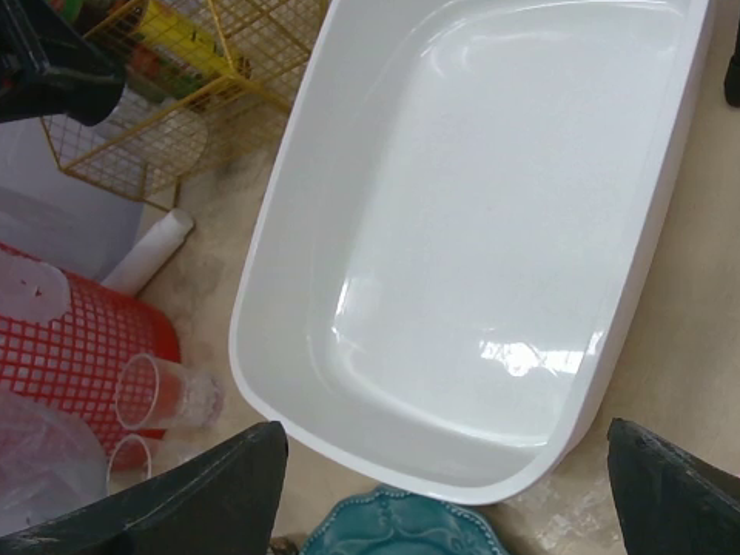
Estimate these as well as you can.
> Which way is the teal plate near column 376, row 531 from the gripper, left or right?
In the photo, the teal plate near column 376, row 531 is found to the left of the gripper.
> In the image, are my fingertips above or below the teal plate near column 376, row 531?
The fingertips appear above the teal plate near column 376, row 531 in the image.
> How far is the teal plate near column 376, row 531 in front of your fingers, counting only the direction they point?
The along-axis distance from the fingertips to the teal plate near column 376, row 531 works out to 0.092 metres.
